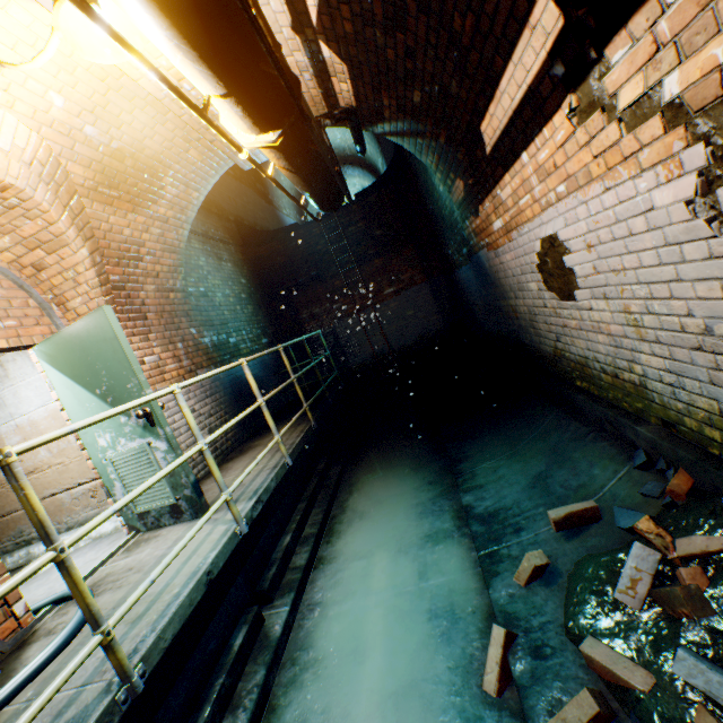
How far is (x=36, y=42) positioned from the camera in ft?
8.29

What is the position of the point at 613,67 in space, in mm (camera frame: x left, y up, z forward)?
(-1102, 1284, 1577)

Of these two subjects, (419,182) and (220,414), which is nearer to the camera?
(220,414)

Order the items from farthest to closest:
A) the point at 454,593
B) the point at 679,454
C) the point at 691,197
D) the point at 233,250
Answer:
the point at 233,250 > the point at 454,593 > the point at 679,454 > the point at 691,197

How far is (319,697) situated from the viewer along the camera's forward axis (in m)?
2.35

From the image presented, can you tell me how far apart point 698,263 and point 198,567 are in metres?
3.38

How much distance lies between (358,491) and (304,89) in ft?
16.1

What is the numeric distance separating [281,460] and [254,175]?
11.8 meters

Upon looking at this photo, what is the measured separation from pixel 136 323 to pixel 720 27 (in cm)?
527

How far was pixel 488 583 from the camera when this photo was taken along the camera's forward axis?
2.52m

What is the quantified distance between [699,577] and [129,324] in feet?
17.8

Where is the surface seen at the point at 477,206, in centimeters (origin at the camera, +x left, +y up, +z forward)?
(-138, 185, 430)

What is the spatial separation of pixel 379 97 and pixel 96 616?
4831 millimetres

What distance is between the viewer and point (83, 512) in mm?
4188

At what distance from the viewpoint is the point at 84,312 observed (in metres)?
3.85

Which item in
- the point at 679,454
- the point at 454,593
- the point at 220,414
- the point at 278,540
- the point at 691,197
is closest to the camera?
the point at 691,197

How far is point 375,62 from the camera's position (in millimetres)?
3320

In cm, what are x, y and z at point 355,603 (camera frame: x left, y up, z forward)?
(5, -201, 300)

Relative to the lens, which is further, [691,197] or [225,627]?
[225,627]

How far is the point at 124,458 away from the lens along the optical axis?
351 cm

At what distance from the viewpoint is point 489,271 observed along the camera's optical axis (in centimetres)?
511

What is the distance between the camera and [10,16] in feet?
7.64

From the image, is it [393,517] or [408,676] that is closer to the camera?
[408,676]
